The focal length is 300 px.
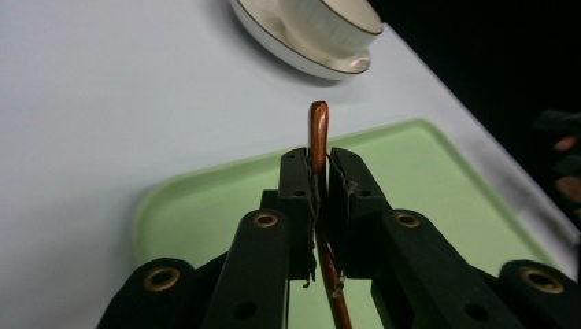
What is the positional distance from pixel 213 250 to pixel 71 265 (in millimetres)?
58

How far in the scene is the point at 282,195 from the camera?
0.266 ft

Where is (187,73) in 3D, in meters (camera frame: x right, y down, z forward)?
(-0.076, -0.068, 0.221)

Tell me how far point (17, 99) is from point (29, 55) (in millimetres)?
34

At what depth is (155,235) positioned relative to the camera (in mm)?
137

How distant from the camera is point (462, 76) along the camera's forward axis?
67.9 cm

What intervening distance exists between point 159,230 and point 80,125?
7.4 centimetres

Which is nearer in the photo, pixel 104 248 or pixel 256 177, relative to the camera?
pixel 104 248

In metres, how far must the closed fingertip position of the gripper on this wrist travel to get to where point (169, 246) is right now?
0.078

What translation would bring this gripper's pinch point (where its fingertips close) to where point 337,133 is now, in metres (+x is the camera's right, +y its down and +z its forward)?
(0.035, -0.035, 0.167)

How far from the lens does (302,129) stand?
0.835 feet

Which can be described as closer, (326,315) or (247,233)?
(247,233)

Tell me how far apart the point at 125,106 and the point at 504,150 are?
0.607 meters

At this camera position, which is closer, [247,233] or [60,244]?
[247,233]

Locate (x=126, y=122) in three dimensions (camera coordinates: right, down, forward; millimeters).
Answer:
(-94, -24, 172)

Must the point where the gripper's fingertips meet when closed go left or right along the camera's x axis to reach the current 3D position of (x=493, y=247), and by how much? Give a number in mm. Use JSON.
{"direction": "right", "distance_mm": 202}

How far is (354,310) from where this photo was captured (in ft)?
0.566

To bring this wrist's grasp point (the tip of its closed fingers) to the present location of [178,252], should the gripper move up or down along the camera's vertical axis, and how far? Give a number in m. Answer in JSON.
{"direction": "down", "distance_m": 0.035}

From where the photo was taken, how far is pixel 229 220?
0.535 ft

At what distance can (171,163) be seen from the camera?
0.172 m

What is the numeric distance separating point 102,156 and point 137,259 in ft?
0.206

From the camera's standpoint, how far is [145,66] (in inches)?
8.03

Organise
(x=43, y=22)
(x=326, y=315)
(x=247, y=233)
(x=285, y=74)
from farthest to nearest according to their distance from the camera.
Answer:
(x=285, y=74) → (x=43, y=22) → (x=326, y=315) → (x=247, y=233)

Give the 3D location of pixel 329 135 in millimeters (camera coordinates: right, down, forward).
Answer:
(37, -26, 272)

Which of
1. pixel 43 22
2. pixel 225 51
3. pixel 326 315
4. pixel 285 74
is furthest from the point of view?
pixel 285 74

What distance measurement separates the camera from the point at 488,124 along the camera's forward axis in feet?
1.990

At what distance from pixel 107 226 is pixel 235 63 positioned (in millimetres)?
174
